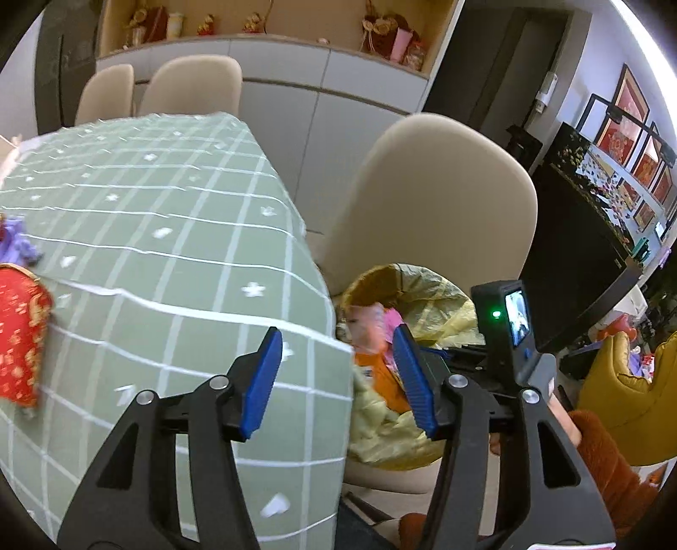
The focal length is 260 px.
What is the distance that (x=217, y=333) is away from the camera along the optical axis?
0.501 ft

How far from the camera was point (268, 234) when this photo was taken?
228mm

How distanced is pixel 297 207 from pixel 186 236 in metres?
1.137

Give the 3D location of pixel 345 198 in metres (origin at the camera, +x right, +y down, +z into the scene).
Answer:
(0.019, -0.138, 0.493)

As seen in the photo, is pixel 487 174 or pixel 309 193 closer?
pixel 487 174

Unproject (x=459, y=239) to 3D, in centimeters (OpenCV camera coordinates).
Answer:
(24.3, -6.0, 46.9)

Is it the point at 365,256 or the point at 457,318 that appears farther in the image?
the point at 365,256

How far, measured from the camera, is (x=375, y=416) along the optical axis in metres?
0.197

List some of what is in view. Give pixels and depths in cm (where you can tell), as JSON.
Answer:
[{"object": "bin liner", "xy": [423, 288], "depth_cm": 33.7}, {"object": "orange bag", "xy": [378, 376]}, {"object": "green checked cloth", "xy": [169, 262], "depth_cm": 17.6}, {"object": "red ornament", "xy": [21, 338]}]

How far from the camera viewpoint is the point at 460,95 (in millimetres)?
1941

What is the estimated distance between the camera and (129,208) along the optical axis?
0.199 meters

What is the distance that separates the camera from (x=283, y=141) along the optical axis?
103.0 cm

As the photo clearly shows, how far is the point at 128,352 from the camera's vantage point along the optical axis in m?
0.121

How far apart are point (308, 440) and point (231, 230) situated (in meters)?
0.180

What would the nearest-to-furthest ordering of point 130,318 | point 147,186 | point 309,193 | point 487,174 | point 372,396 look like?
point 130,318
point 372,396
point 147,186
point 487,174
point 309,193

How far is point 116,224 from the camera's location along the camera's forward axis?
0.182 m

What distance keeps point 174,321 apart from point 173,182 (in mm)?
182

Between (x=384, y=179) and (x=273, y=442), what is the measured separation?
44.1 cm
